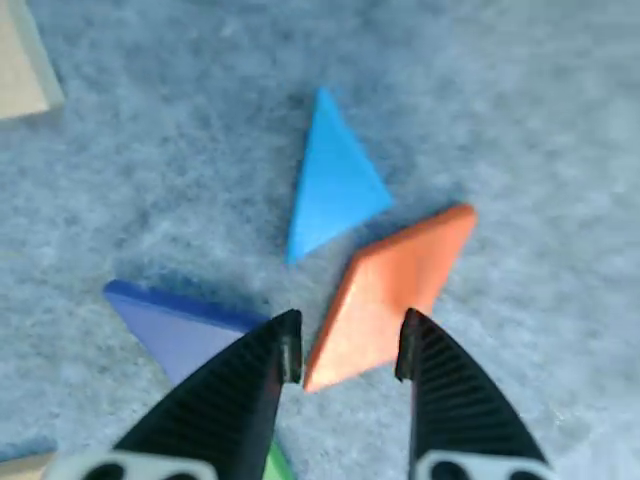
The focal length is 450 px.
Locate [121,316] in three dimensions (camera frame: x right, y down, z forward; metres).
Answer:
(-0.059, 0.021, 0.127)

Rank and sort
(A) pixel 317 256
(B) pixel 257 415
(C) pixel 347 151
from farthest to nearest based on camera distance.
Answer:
(A) pixel 317 256, (C) pixel 347 151, (B) pixel 257 415

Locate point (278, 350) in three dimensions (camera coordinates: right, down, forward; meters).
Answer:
(-0.013, 0.027, 0.109)

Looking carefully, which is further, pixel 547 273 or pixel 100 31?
pixel 547 273

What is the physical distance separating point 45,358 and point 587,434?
7.34 inches

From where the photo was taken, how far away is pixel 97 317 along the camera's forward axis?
0.452 ft

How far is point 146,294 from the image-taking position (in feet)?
0.425

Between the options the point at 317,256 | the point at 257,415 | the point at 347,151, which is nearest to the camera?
the point at 257,415

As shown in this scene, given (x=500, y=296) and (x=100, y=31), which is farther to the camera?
(x=500, y=296)

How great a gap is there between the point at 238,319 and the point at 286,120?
59mm

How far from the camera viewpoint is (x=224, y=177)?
12.3 centimetres

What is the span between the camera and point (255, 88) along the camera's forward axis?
0.378 ft

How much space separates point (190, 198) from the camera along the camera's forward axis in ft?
0.410

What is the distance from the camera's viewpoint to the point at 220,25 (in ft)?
0.361

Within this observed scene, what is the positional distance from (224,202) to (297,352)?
46 mm

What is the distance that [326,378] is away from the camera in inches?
5.43

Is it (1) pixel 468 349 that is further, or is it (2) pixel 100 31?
(1) pixel 468 349

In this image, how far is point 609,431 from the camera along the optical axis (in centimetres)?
16.2

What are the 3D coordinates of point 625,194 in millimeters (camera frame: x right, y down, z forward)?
(84, -13, 130)

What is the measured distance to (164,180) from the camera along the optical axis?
0.123 metres

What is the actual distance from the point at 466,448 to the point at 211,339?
0.079 metres

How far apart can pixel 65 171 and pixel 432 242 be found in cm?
10.0

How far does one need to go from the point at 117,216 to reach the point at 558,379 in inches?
5.85
